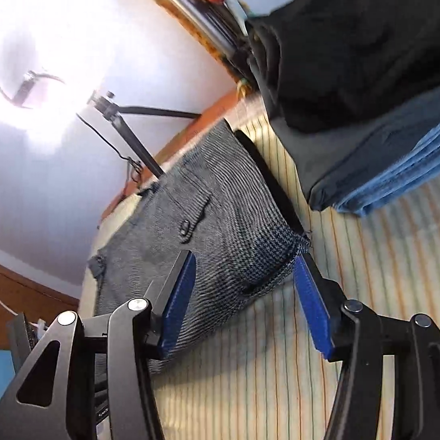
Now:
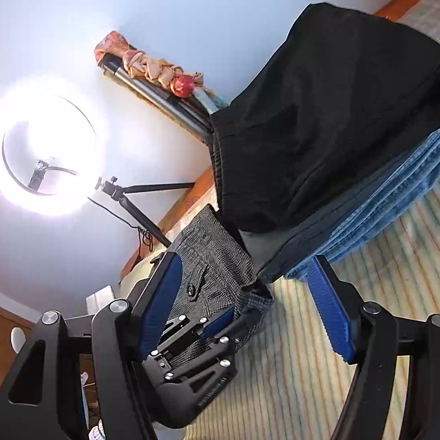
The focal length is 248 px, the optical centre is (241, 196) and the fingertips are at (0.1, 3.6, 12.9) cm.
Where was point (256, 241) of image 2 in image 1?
[316, 141]
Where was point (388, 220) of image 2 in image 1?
out of view
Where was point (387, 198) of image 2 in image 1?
out of view
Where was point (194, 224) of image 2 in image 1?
[201, 144]
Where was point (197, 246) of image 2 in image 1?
[201, 172]
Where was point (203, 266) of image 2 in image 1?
[205, 196]
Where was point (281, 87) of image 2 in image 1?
out of view
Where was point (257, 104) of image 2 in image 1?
[312, 5]
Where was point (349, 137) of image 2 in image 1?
out of view
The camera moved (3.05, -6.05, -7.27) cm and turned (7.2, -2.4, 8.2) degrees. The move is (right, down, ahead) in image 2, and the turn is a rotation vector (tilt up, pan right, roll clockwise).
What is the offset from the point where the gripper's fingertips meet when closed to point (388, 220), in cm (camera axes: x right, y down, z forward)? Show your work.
In image 1: out of view, so can't triangulate
Estimated depth ≈ 17.4 cm
Right of the camera ≈ 11.9 cm
Down from the camera ≈ 2.0 cm
Offset = (right, down, depth) - fingertips = (11.9, 2.0, 17.4) - (0.1, 3.6, 12.9) = (11.8, -1.6, 4.5) cm
Would closing now pinch that exact spot? no
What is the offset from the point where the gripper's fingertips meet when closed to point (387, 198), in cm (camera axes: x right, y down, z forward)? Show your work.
In image 1: out of view, so can't triangulate
Estimated depth ≈ 16.7 cm
Right of the camera ≈ 11.3 cm
Down from the camera ≈ 0.1 cm
Offset = (right, down, depth) - fingertips = (11.3, 0.1, 16.7) - (0.1, 3.6, 12.9) = (11.2, -3.5, 3.8) cm
Would closing now pinch that exact spot? no
